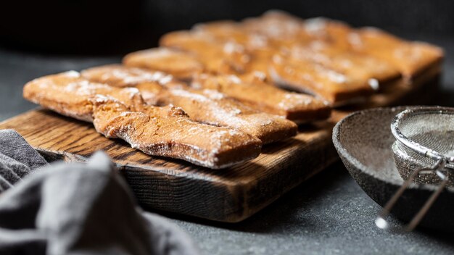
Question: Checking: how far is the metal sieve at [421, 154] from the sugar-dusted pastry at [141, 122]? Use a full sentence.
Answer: Measured point to point, the metal sieve at [421, 154] and the sugar-dusted pastry at [141, 122] are 144 millimetres apart.

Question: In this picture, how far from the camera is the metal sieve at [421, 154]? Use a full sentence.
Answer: The metal sieve at [421, 154] is at a depth of 450 millimetres.

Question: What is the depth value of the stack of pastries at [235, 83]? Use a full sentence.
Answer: The stack of pastries at [235, 83] sits 561 millimetres from the camera.

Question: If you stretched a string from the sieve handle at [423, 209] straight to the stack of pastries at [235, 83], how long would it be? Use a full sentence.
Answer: The actual distance between the sieve handle at [423, 209] and the stack of pastries at [235, 83] is close to 179 millimetres.

